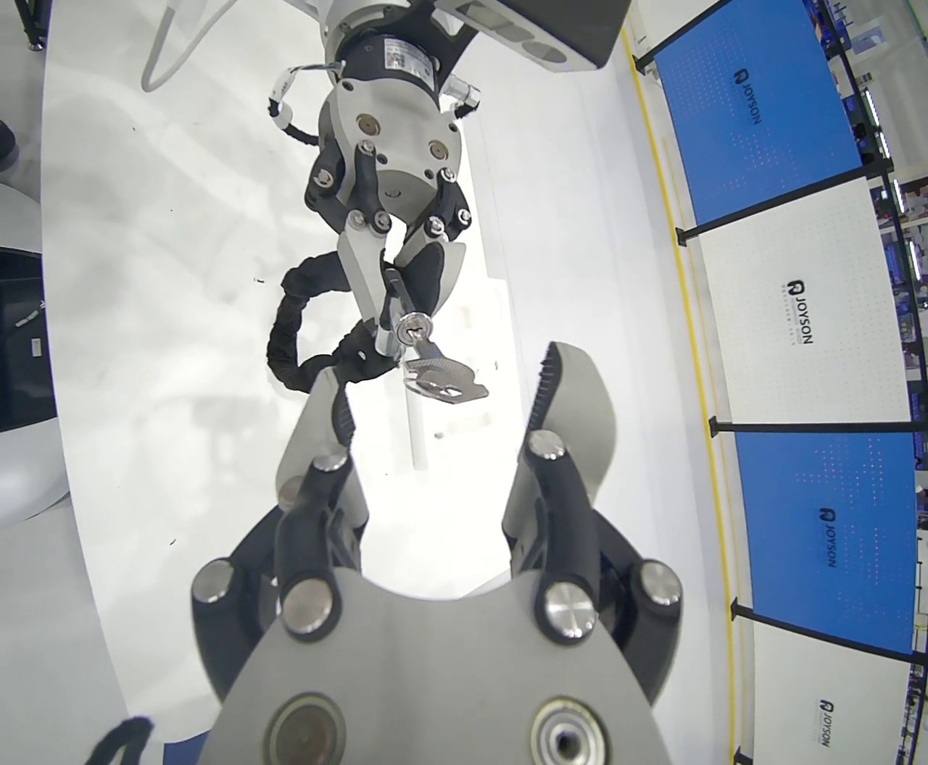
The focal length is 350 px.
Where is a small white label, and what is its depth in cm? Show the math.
Position in the image: (401, 56)
Edges: (384, 50), (433, 72)
Size in pixels = sqrt((433 - 384)^2 + (72 - 50)^2) = 54 px
Real size ≈ 2.8 cm
Depth = focal length * real size / size in pixels = 350 * 2.8 / 54 = 18.1 cm
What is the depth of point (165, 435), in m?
0.378
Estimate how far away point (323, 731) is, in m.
0.045
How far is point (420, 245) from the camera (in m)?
0.193
